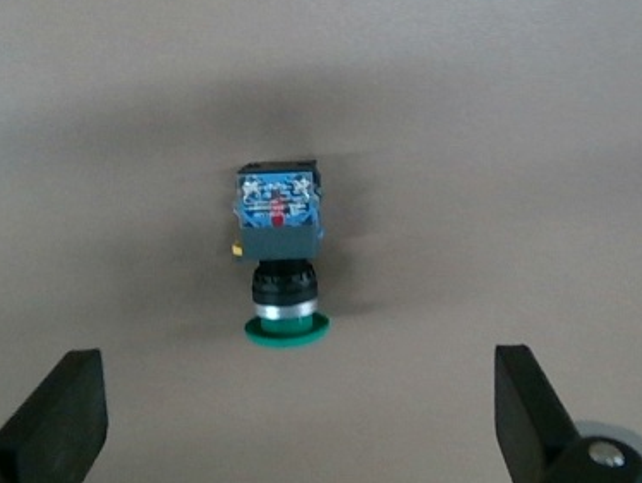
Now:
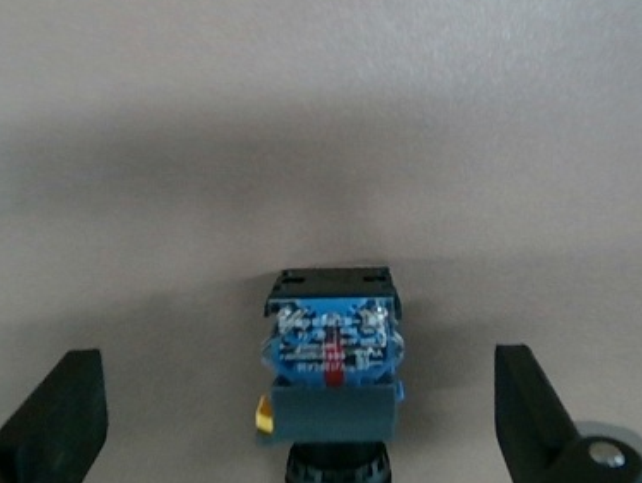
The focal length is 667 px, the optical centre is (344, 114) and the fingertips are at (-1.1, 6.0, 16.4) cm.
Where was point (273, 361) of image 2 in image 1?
[240, 212]
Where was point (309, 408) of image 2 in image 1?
[264, 240]
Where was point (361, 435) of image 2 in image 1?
[295, 255]
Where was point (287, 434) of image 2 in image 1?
[251, 256]
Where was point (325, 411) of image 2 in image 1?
[273, 241]
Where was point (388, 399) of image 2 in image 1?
[310, 234]
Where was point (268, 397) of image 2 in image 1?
[239, 235]
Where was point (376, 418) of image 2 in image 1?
[304, 244]
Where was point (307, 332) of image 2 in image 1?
[260, 194]
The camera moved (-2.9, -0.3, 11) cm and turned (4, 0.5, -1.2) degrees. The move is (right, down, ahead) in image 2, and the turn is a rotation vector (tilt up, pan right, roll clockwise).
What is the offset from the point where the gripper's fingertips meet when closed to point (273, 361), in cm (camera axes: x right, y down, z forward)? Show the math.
Match in image 1: (240, 212)
Lens distortion: small
Without the rotation = (240, 212) rotated by (-4, -0.5, 1.2) degrees = (230, 258)
Shift in y = 258 - 361 = -103 px
Pixels from centre = 258 - 114 = 144 px
Depth = (focal length · move down - pixels from centre · move ahead) / shift = (667 · (-0.3) - 144 · 11) / (-103) = (-200.1 - 1584) / (-103) = -1784.1 / (-103) = 17.3 cm
Right of the camera = (x - centre x) · depth / focal length = (273 - 344) · 17.3 / 667 = -1.8 cm
Down from the camera = (y - centre y) · depth / focal length = (361 - 114) · 17.3 / 667 = 6.4 cm
From the fingertips = (right, down, depth) - fingertips = (-1.8, 6.4, 17.3) - (-1.1, 6.0, 16.4) = (-0.7, 0.4, 0.9) cm
Is that point where the fingertips would close? maybe
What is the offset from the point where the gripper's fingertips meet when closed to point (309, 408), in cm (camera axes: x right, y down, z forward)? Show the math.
Match in image 1: (264, 240)
Lens distortion: small
Without the rotation = (264, 240) rotated by (-4, -0.5, 1.2) degrees = (254, 287)
Shift in y = 287 - 408 = -121 px
Pixels from centre = 287 - 114 = 173 px
Depth = (focal length · move down - pixels from centre · move ahead) / shift = (667 · (-0.3) - 173 · 11) / (-121) = (-200.1 - 1903) / (-121) = -2103.1 / (-121) = 17.4 cm
Right of the camera = (x - centre x) · depth / focal length = (309 - 344) · 17.4 / 667 = -0.9 cm
Down from the camera = (y - centre y) · depth / focal length = (408 - 114) · 17.4 / 667 = 7.7 cm
From the fingertips = (right, down, depth) - fingertips = (-0.9, 7.7, 17.4) - (-1.1, 6.0, 16.4) = (0.2, 1.7, 1.0) cm
Is that point where the fingertips would close? no
